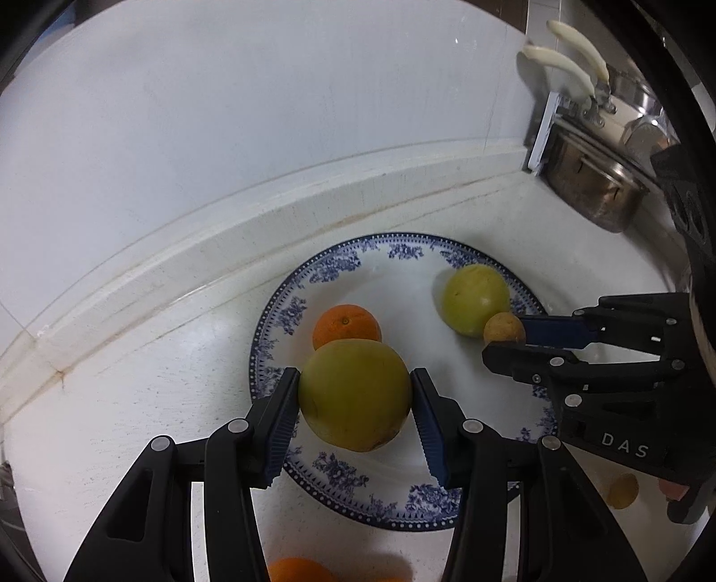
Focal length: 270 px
**Question:** Find the true width of the yellow-green fruit at (354, 384). In millimetres, please. No need to be exact.
**Answer:** 43

**Question:** farther from camera: the yellow-green fruit at (354, 384) or the green fruit at (475, 293)?
**Answer:** green fruit

**Question:** Okay, the small orange at (344, 322) versus the blue-and-white plate at (396, 276): which one's closer to the camera?
**Answer:** small orange

